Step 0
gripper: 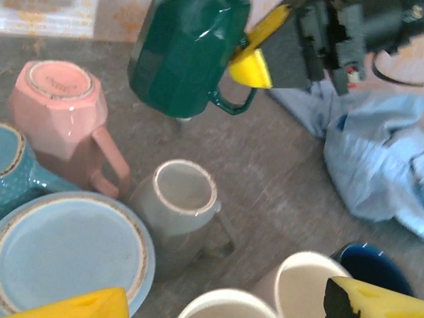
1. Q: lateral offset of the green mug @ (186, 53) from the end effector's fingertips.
3.1 cm left or so.
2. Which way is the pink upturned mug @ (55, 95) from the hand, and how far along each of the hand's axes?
Shift 12.9 cm left, 3.1 cm up and 16.2 cm forward.
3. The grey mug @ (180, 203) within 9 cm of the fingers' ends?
No
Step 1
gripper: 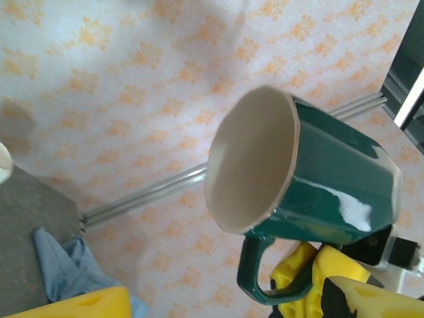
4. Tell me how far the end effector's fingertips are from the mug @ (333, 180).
roughly 8.8 cm
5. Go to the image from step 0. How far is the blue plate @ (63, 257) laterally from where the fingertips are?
10.1 cm left to line up with the blue plate @ (63, 257).
